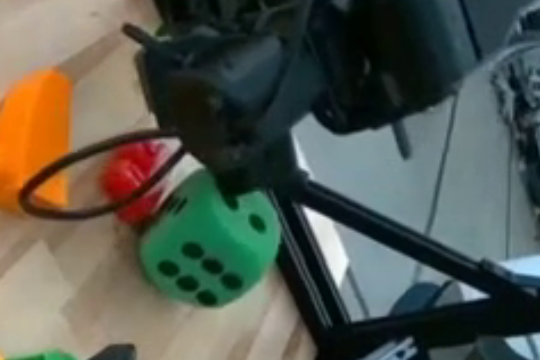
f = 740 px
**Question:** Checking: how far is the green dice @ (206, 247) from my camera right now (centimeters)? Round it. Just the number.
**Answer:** 52

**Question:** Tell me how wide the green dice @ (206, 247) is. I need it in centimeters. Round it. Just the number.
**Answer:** 9

